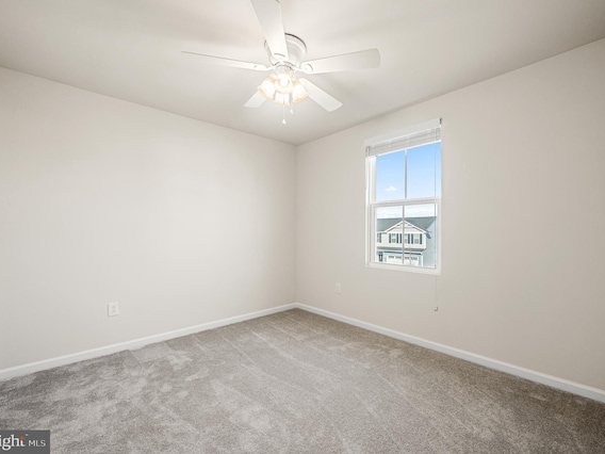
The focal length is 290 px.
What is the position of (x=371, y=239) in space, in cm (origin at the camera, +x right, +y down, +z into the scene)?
(83, 15, 343)

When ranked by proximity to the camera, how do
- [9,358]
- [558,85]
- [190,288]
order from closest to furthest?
1. [558,85]
2. [9,358]
3. [190,288]

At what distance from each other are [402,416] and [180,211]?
284cm

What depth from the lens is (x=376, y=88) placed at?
8.48ft

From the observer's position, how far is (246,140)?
3.85 meters

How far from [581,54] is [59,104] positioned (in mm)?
4102

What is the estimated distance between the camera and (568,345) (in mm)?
1976

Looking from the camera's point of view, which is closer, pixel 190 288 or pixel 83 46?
pixel 83 46

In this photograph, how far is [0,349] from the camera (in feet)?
7.83

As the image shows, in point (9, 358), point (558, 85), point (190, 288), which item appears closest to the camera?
point (558, 85)

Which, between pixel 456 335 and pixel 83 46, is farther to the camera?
pixel 456 335

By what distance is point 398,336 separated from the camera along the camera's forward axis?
304 centimetres

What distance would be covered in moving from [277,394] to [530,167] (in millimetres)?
2539

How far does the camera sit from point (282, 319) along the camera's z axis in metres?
3.80

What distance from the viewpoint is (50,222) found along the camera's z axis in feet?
8.53

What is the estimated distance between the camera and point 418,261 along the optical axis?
9.81 feet

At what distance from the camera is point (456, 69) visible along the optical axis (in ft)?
7.40

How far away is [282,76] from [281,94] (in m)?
0.15

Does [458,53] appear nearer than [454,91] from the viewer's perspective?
Yes

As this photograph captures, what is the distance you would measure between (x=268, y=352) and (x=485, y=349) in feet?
6.30

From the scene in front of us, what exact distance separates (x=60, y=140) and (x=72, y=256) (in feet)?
3.33

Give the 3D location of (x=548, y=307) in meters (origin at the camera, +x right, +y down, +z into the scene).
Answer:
(1.83, 0.60, 2.07)

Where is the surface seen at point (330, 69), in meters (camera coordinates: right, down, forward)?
(0.19, -1.01, 1.86)
